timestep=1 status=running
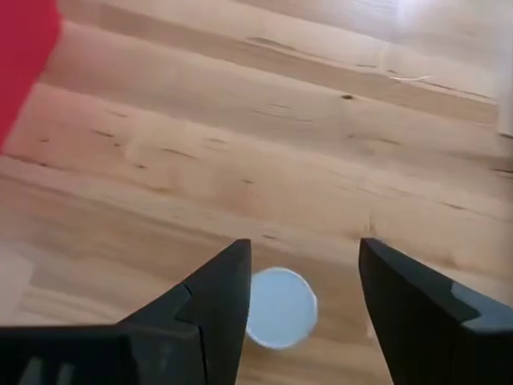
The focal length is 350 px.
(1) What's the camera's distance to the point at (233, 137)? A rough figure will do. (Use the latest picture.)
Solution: 19 cm.
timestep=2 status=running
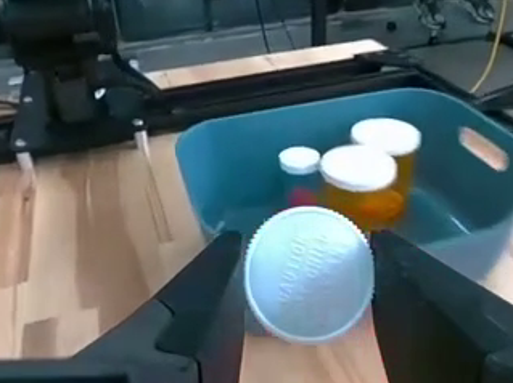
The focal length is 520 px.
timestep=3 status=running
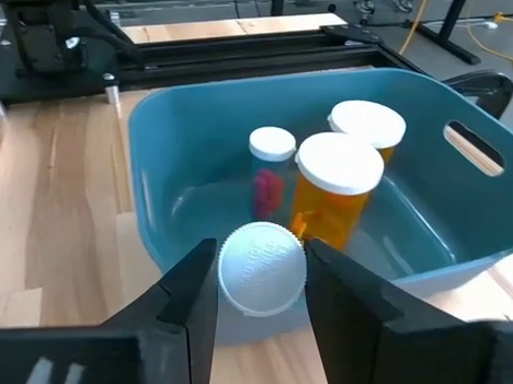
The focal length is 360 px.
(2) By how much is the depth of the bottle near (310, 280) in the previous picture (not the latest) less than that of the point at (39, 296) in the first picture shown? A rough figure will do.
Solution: 7 cm.
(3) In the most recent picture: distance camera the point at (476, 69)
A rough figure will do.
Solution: 256 cm.
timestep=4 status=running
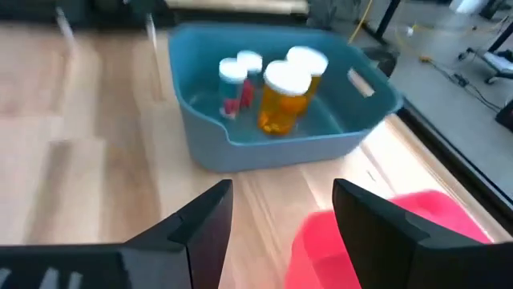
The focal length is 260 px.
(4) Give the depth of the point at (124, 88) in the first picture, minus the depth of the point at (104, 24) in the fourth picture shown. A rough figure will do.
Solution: -16 cm.
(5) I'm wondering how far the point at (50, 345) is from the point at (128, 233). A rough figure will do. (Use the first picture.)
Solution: 15 cm.
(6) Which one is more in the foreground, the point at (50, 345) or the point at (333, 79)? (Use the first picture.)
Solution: The point at (50, 345).
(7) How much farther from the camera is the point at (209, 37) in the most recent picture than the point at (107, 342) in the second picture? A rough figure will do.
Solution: 21 cm.
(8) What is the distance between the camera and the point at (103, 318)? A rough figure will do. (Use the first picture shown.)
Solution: 17 cm.
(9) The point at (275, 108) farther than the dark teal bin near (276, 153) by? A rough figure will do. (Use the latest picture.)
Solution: 4 cm.
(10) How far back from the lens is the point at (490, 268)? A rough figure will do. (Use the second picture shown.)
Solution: 32 cm.
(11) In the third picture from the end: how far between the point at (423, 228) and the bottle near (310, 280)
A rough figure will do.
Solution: 29 cm.
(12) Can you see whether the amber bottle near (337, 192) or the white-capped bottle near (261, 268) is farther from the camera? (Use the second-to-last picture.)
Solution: The amber bottle.
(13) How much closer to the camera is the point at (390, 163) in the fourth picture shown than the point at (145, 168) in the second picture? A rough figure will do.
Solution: 17 cm.
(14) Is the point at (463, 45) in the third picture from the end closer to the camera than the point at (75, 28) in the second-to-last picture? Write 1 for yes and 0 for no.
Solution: 0
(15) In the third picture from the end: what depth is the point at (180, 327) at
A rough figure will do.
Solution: 7 cm.
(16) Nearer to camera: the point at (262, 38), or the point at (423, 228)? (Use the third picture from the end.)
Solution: The point at (423, 228).
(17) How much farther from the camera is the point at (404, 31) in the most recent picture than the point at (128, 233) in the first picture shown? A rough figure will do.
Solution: 313 cm.
